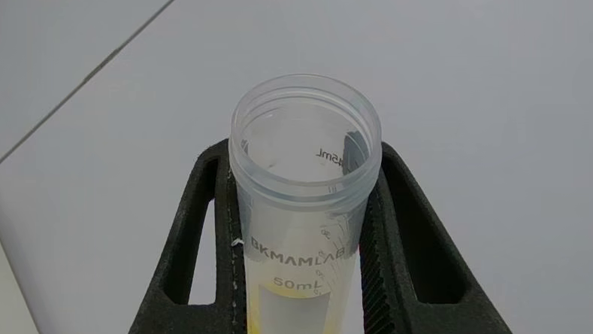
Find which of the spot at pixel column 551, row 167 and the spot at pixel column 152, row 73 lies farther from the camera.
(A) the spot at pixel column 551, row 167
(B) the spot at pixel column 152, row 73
B
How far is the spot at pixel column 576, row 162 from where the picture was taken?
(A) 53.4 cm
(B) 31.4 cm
B
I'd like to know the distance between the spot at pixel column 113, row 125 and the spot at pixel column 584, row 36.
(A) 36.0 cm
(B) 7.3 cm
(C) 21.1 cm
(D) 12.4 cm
A
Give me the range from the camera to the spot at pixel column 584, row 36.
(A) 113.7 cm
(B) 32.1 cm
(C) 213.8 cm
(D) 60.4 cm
B
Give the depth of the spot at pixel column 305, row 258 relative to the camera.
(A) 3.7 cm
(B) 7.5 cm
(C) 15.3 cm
C
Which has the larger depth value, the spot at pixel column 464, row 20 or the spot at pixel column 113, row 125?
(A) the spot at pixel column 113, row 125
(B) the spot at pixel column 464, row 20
A
